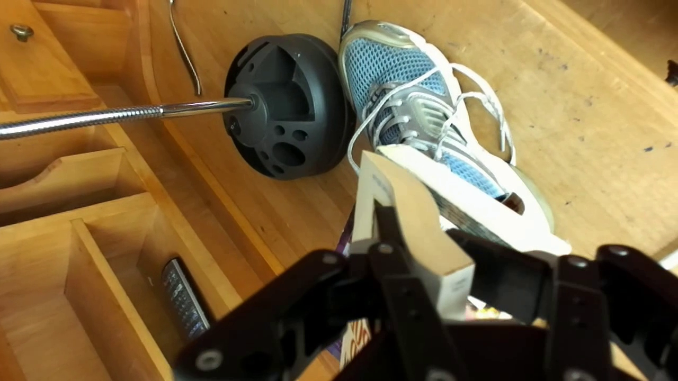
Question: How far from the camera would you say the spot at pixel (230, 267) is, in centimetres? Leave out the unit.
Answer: 59.3

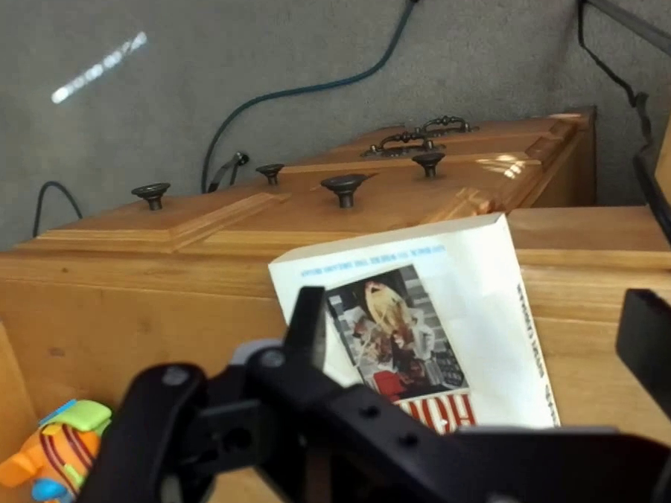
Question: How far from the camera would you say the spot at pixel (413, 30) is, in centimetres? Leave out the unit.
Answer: 95.8

